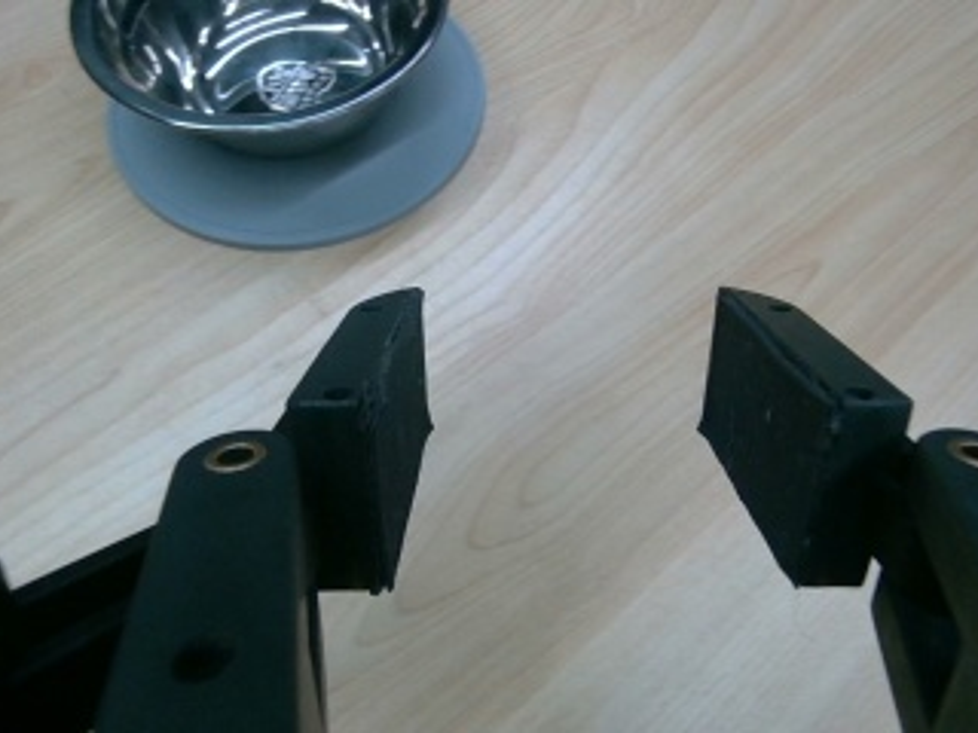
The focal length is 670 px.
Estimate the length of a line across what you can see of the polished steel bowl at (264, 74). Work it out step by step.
Real span ~ 10.2 cm
Edges: (93, 77), (404, 77)
Span in the image = 404 - 93 = 311 px
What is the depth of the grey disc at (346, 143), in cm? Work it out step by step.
Real span ~ 14.3 cm
Edges: (138, 194), (480, 111)
Span in the image = sqrt((480 - 138)**2 + (194 - 111)**2) = 352 px
Depth = focal length * real span / span in the image = 670 * 14.3 / 352 = 27.2 cm
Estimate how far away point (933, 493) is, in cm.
7.0
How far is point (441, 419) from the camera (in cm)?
23.4
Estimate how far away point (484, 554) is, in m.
0.216
